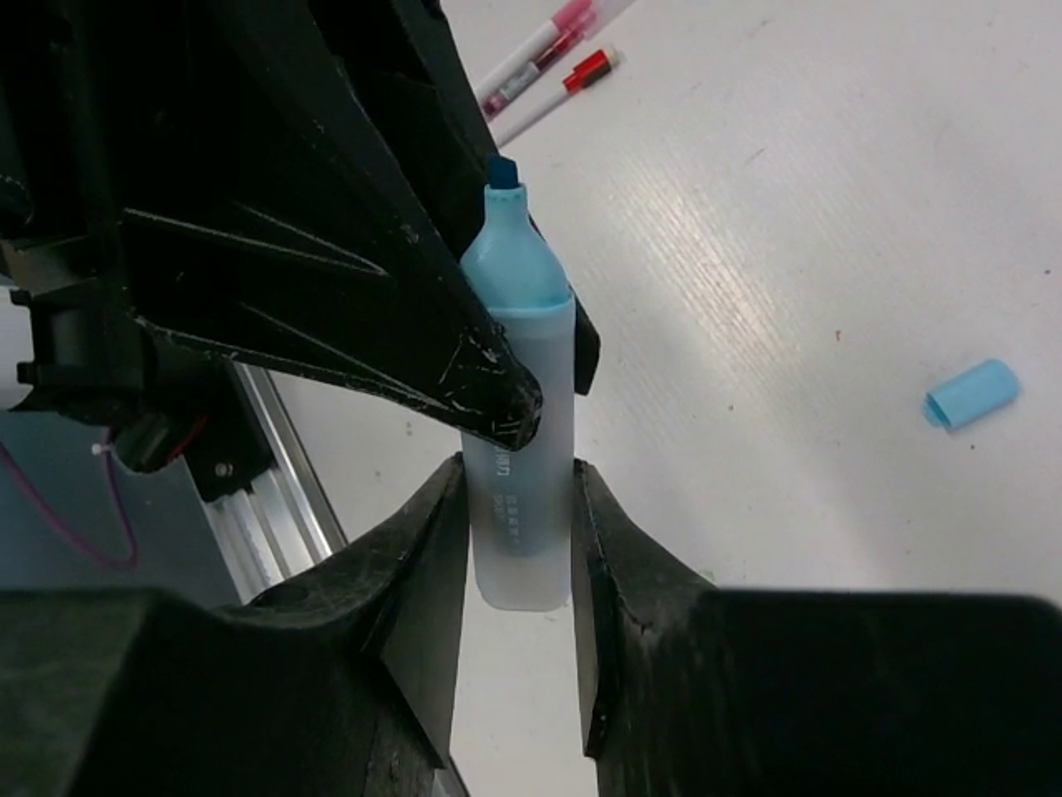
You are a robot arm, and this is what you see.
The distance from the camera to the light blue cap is 0.35 metres.
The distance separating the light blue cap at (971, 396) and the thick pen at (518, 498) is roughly 0.32 metres.
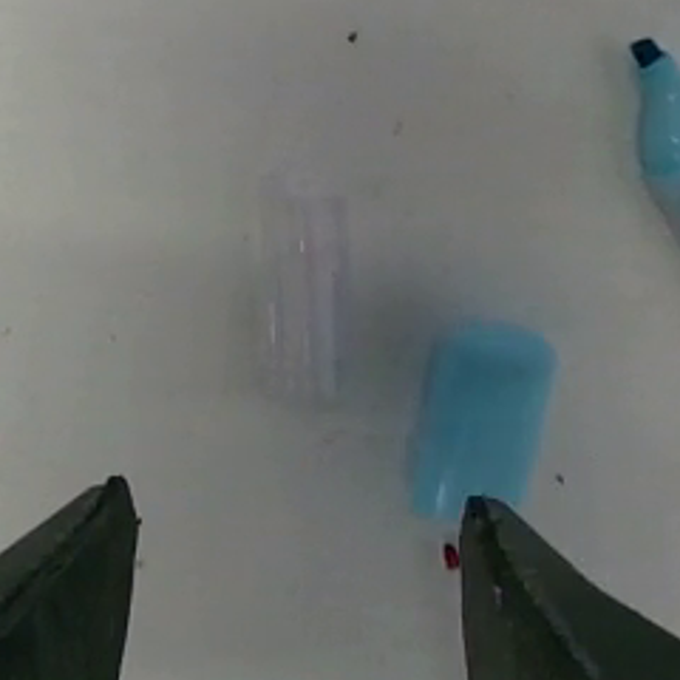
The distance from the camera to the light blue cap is 0.22 metres.
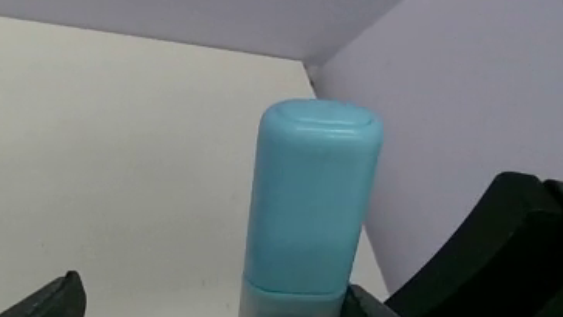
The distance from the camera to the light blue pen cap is 0.12 metres.
